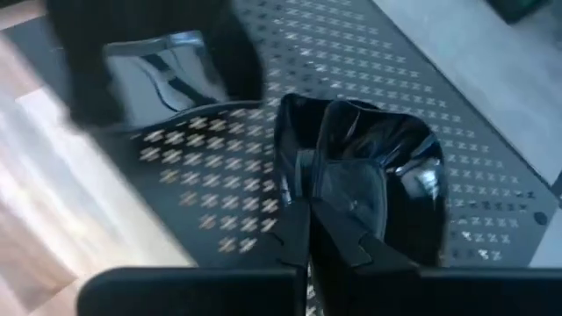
The estimated depth of the spot at pixel (104, 170) from the camera is 0.288 m.
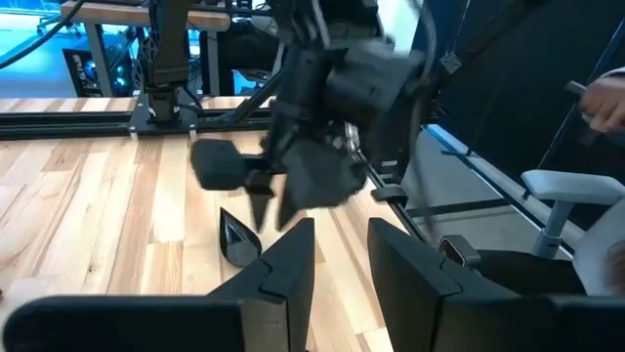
The estimated depth of the spot at pixel (224, 47) from the camera is 1.987 m.
